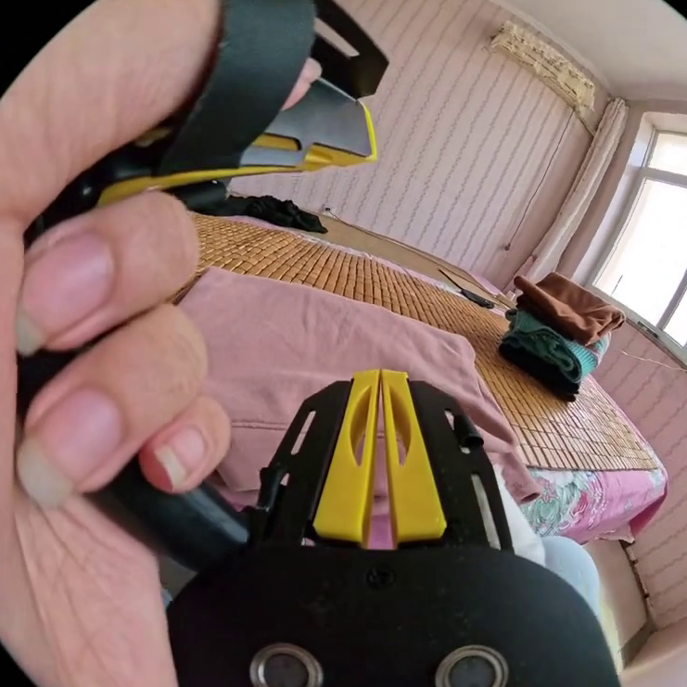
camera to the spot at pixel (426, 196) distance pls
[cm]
Somewhere near 170.7 centimetres.
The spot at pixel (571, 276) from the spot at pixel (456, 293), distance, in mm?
My estimate is 1273 millimetres.
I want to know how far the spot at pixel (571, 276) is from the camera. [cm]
Roughly 140.8 centimetres.
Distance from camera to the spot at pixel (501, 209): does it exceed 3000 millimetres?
no
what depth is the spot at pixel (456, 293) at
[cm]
102.4 centimetres or so.
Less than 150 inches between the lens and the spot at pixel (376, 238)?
yes
